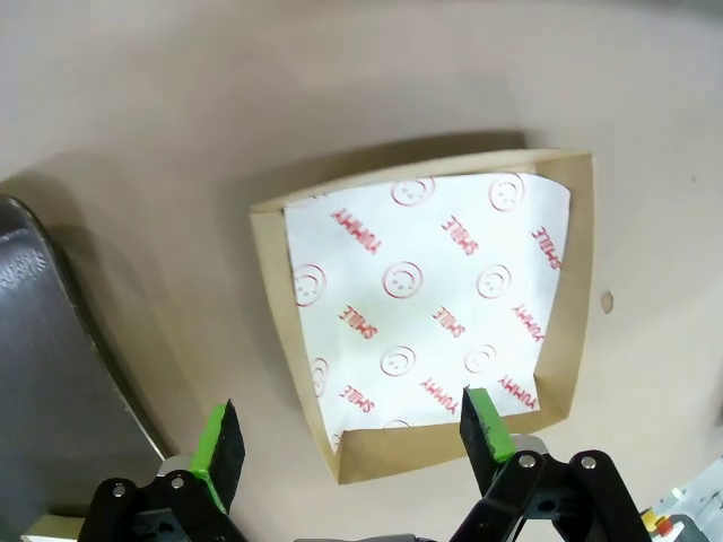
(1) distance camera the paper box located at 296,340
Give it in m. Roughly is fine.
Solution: About 0.17m
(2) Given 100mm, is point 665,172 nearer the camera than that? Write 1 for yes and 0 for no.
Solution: 0
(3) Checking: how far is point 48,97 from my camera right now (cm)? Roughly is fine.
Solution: About 12cm
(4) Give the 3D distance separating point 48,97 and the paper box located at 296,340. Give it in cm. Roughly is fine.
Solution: About 15cm
